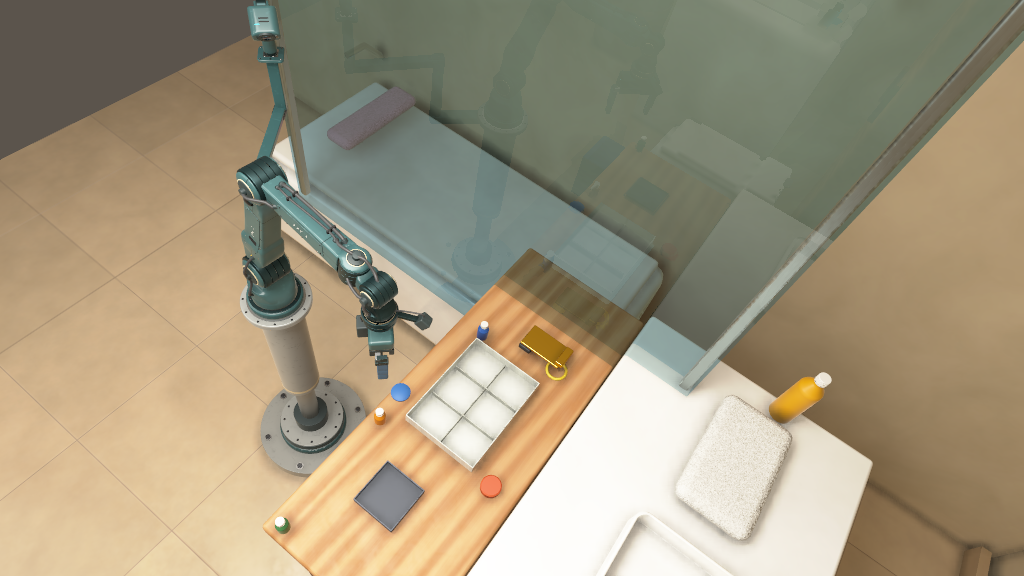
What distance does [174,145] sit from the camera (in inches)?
117.84

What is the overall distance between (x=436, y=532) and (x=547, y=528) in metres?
0.27

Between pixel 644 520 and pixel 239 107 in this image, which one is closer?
pixel 644 520

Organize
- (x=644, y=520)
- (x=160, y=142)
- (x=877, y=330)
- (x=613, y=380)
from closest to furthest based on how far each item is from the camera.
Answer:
(x=644, y=520) → (x=613, y=380) → (x=877, y=330) → (x=160, y=142)

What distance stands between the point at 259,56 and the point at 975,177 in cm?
186.6

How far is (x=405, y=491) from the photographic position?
1.48 meters

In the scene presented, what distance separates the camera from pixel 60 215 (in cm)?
267.4

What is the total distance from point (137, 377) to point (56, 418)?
0.28 m

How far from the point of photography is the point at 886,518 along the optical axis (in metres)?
2.48

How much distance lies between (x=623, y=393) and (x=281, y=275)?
92.1 centimetres

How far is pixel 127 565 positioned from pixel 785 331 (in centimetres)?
242.2

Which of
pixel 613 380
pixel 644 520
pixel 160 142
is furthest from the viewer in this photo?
pixel 160 142

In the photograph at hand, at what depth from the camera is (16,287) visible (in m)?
2.46

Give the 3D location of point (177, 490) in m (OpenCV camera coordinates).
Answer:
(-1.169, 0.708, 2.130)

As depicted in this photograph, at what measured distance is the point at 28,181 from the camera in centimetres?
274.6

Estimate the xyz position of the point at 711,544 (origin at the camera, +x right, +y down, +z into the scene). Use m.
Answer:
(0.472, 0.607, 1.442)

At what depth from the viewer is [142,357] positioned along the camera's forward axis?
7.793 feet

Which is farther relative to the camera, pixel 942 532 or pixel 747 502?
pixel 942 532

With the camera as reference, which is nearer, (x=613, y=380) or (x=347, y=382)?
(x=613, y=380)

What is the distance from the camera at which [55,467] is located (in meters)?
2.11

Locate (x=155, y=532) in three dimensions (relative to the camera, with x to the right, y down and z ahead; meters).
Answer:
(-1.197, 0.821, 2.047)

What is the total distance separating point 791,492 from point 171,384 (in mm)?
2167

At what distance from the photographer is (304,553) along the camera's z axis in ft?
4.53
